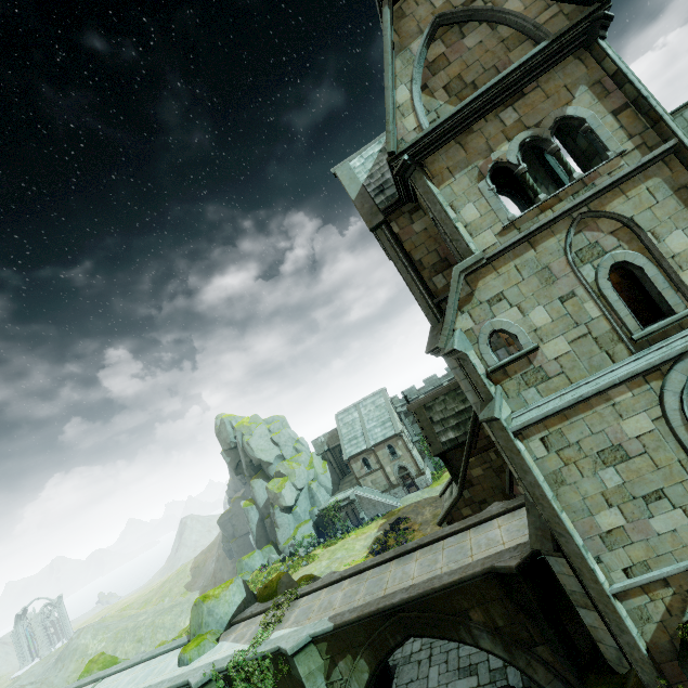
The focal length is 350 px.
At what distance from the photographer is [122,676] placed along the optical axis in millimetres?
20149

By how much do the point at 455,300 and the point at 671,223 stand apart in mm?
5587

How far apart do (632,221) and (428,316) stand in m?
6.28

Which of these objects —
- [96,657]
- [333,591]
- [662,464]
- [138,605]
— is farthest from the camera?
[138,605]

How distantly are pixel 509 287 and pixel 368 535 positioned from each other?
3655cm

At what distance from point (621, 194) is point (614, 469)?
7.25 meters

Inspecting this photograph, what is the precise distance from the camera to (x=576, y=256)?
9598 mm

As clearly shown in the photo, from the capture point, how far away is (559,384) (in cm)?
956

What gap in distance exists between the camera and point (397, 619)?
12.8m

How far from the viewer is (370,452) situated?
46.1 meters

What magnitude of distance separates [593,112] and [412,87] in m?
5.09

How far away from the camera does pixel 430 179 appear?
1074 centimetres

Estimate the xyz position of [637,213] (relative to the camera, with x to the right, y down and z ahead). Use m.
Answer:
(7.72, -3.42, 9.14)

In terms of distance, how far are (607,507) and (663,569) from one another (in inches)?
68.8

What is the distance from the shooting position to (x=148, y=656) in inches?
803

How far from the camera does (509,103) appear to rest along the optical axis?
10.1 meters

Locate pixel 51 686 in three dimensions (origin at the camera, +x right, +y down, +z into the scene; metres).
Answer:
(-46.05, 53.87, 54.49)

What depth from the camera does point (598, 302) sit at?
30.6ft

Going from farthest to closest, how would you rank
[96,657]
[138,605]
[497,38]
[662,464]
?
[138,605] → [96,657] → [497,38] → [662,464]

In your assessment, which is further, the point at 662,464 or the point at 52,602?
the point at 52,602

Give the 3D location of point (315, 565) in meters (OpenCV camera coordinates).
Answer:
(-2.90, 22.57, 35.39)

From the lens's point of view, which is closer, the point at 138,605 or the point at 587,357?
the point at 587,357

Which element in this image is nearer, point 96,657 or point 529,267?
point 529,267
